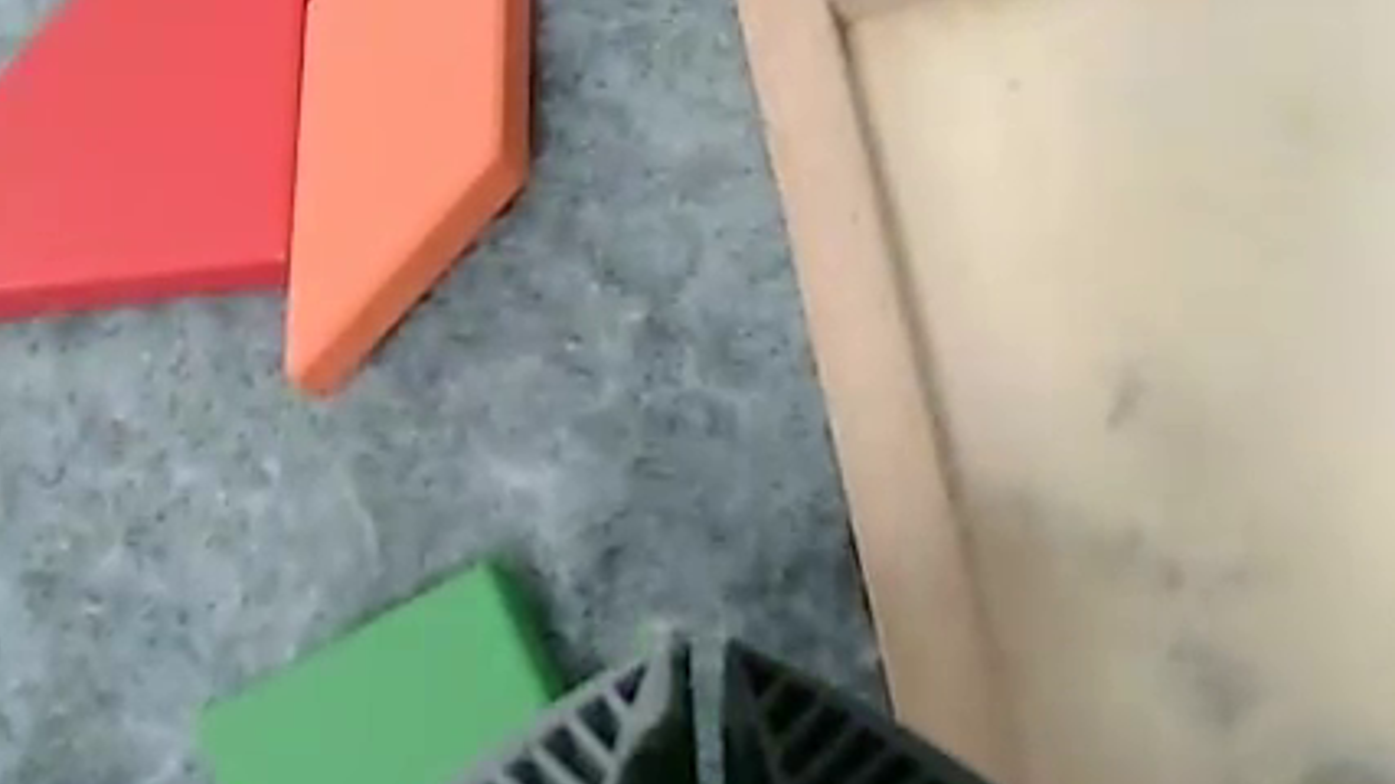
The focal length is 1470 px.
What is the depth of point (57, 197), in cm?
17.0
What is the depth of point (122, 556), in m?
0.164
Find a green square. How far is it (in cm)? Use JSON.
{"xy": [377, 720], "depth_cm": 14.6}
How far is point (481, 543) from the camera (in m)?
0.157
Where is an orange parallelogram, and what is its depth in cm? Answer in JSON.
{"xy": [416, 80], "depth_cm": 16.3}
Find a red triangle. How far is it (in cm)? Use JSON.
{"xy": [125, 132], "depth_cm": 17.1}
